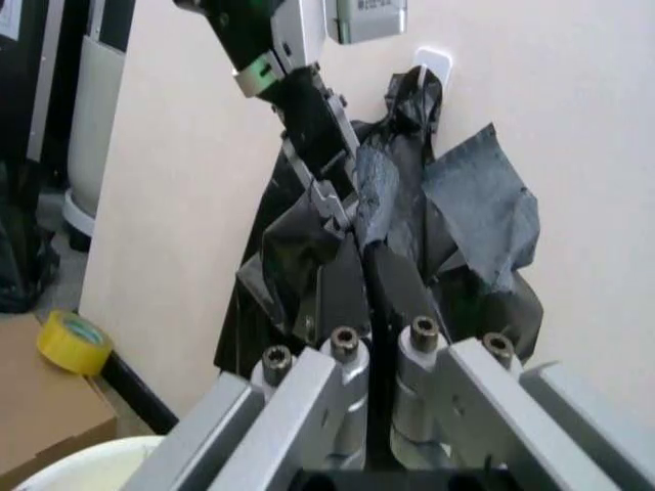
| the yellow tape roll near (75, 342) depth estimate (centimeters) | 62 |
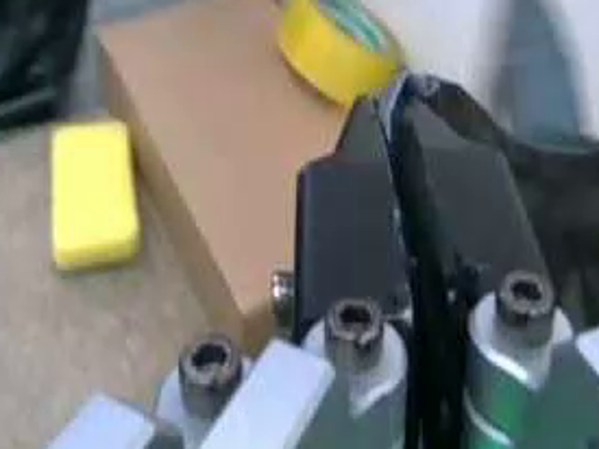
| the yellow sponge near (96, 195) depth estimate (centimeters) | 57 |
